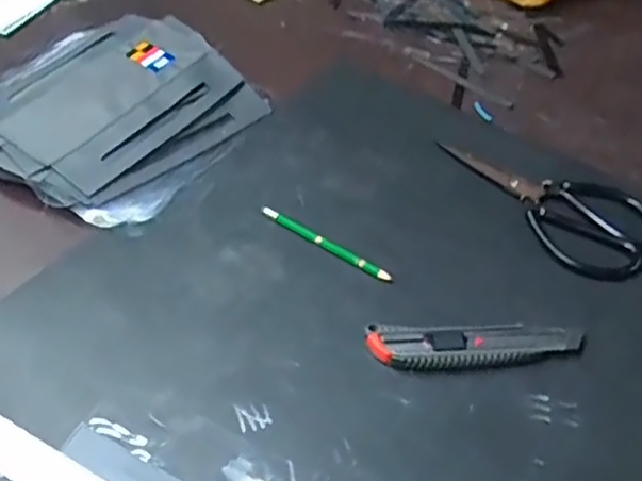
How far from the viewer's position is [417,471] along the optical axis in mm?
437

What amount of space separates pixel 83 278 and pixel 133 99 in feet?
0.69

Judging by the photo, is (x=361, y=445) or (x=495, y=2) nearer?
(x=361, y=445)

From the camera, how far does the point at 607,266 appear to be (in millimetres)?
549

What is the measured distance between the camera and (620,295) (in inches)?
20.89

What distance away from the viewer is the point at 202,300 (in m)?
0.54

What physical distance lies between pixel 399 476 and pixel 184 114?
42.5 centimetres

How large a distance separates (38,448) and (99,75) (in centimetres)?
39.8

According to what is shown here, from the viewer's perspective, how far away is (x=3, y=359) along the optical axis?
19.39 inches

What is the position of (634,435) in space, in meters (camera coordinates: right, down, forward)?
(0.220, 0.137, 0.454)

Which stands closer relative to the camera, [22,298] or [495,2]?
[22,298]

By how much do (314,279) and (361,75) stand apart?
1.003 feet

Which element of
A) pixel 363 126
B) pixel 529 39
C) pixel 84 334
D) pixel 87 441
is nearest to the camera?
pixel 87 441

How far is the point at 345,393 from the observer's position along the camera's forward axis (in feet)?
1.56

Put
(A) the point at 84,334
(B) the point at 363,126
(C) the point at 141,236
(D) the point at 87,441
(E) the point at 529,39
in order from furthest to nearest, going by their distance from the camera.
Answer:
(E) the point at 529,39
(B) the point at 363,126
(C) the point at 141,236
(A) the point at 84,334
(D) the point at 87,441

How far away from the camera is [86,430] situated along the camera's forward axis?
1.491 feet

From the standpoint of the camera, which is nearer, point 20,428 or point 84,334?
point 20,428

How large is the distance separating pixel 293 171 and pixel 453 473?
32.5 centimetres

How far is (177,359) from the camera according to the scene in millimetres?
497

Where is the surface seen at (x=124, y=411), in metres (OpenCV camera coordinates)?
(-0.142, 0.123, 0.468)

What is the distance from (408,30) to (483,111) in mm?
181

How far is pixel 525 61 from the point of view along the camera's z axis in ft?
2.58

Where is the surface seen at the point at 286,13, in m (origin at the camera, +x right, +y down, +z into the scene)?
(-0.044, -0.296, 0.851)
